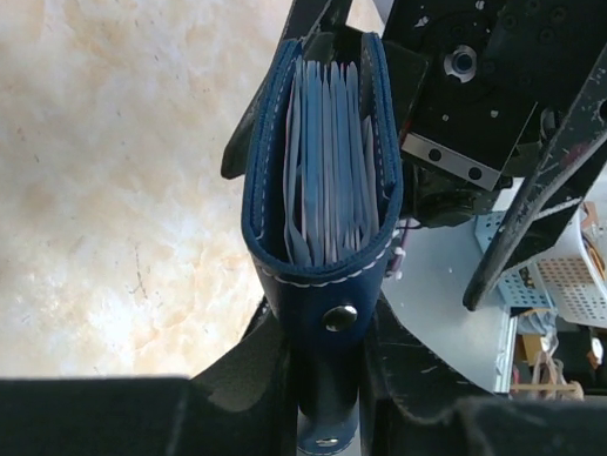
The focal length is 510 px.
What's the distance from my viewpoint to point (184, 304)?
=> About 34.0 centimetres.
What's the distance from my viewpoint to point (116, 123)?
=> About 31.5 centimetres.
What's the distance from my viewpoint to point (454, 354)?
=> About 69.7 centimetres.
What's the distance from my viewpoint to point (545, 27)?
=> About 18.7 centimetres.
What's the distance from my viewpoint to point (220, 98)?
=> About 39.0 centimetres.
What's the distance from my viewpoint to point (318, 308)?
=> About 8.9 centimetres.
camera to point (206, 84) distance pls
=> About 37.9 centimetres.
